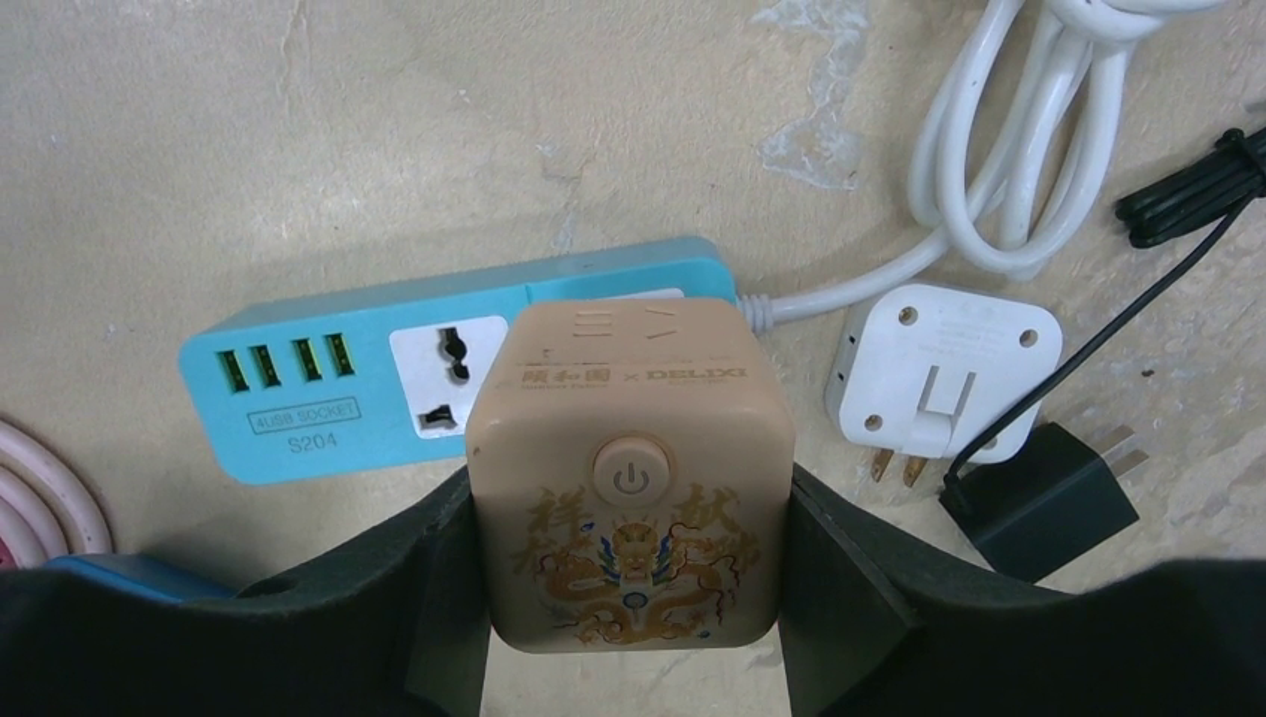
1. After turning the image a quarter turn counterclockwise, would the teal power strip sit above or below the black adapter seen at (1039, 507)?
below
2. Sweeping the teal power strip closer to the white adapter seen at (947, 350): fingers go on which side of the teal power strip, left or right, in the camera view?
left
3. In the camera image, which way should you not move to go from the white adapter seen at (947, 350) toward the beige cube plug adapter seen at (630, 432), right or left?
right
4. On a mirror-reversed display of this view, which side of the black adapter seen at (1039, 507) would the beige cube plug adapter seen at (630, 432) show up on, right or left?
right
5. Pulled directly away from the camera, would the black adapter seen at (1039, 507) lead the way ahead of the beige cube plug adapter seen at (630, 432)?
yes
